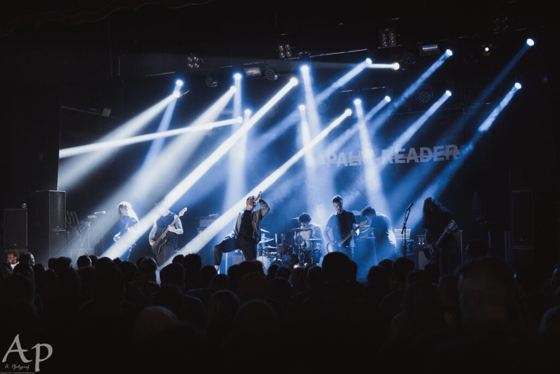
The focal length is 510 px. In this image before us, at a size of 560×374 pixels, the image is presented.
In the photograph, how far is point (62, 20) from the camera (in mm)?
7082

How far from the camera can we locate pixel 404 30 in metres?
10.6

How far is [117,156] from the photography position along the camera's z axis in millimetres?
14906

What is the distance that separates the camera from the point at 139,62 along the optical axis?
42.5 feet

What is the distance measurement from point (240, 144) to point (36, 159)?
6.62 m

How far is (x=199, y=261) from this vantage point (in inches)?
246

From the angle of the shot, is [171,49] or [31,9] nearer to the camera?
[31,9]

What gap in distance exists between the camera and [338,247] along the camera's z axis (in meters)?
11.8

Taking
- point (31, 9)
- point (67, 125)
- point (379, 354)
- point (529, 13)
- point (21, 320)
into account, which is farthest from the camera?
point (67, 125)

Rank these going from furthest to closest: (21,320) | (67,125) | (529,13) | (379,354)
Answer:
(67,125)
(529,13)
(21,320)
(379,354)

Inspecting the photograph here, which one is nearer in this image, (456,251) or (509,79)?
(456,251)

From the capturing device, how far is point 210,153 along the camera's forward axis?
16.6m

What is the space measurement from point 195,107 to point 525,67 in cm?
958

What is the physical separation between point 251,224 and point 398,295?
7441 millimetres

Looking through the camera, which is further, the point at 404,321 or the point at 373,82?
the point at 373,82

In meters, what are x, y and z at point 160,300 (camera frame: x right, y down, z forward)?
(-0.85, 0.81, 3.58)

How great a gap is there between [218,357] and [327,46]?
10.2 meters

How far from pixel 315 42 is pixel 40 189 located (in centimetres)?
705

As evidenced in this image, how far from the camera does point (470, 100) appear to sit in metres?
13.7

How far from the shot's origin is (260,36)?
35.7ft

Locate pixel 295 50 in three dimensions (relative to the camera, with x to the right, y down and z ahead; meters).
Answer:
(0.33, -3.03, 11.23)

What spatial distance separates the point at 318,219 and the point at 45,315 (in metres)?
12.6

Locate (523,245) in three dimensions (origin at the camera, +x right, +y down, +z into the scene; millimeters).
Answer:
(4773, 1136, 9898)
